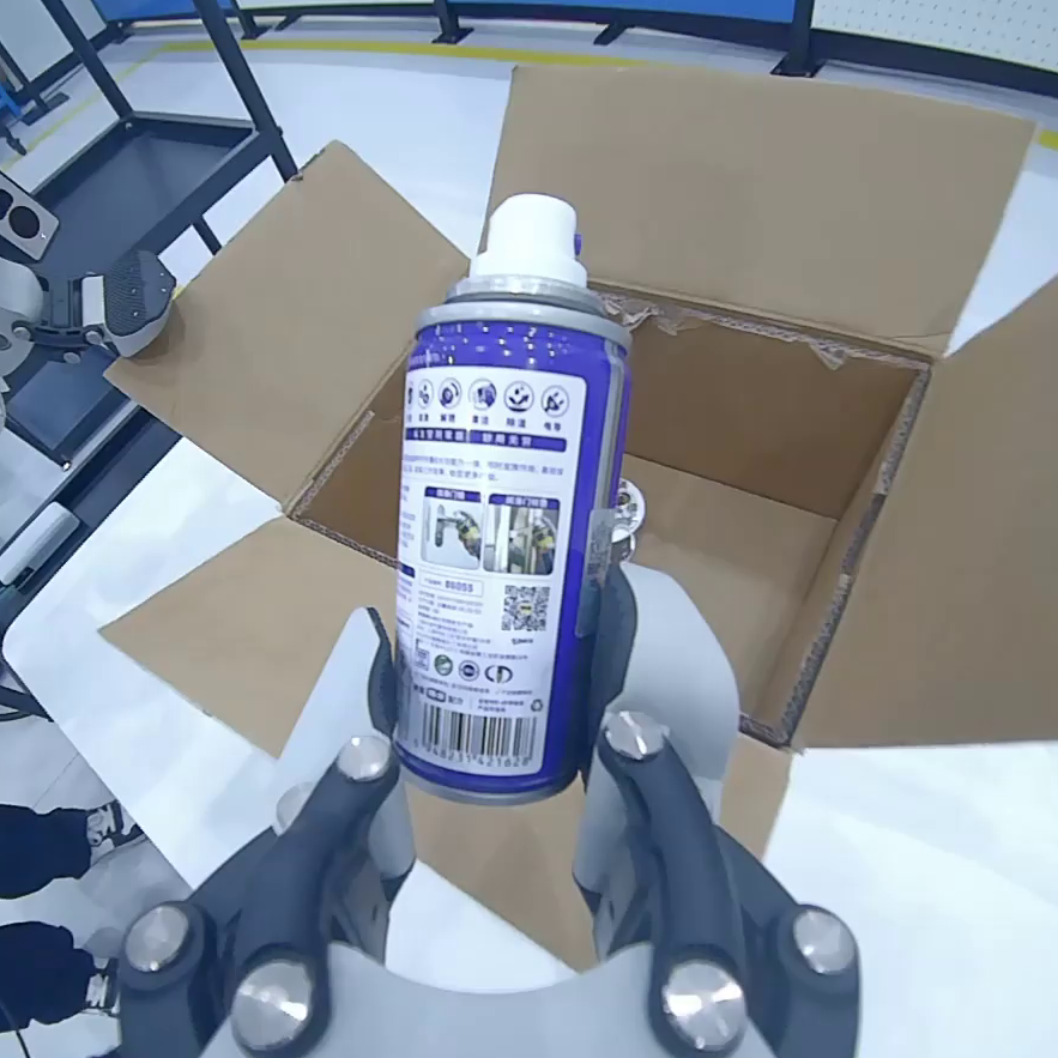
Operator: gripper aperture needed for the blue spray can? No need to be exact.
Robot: 4 cm
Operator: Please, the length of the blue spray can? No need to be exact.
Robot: 11 cm
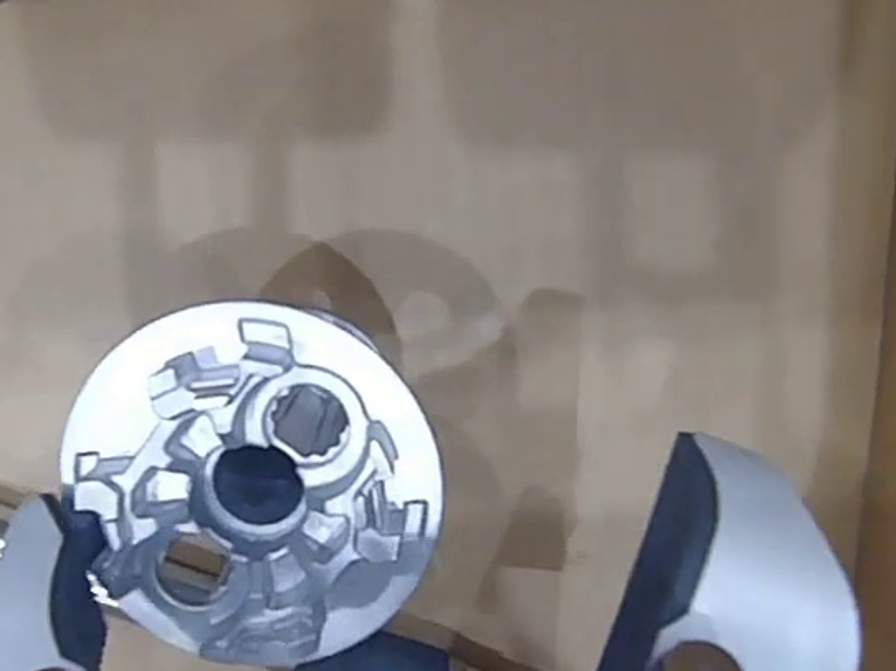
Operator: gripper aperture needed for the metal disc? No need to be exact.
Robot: 5 cm
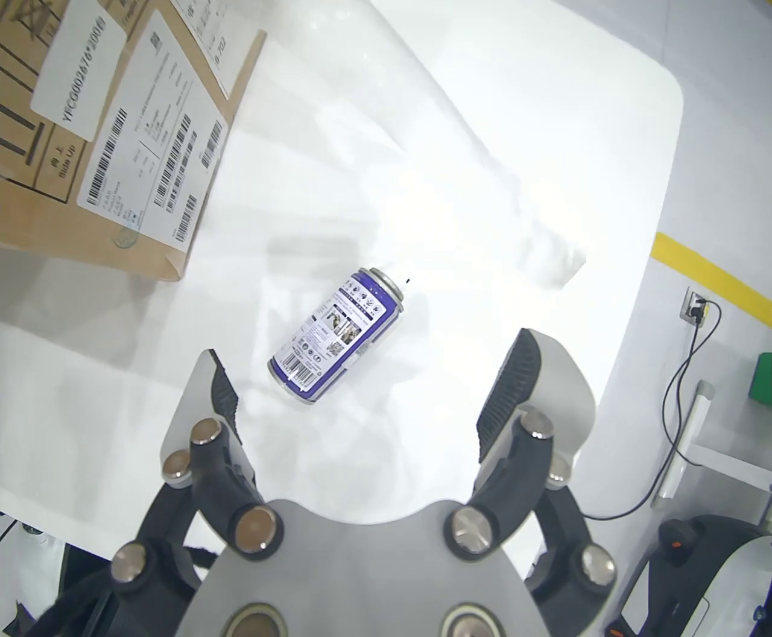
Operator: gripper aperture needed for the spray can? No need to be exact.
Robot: 4 cm
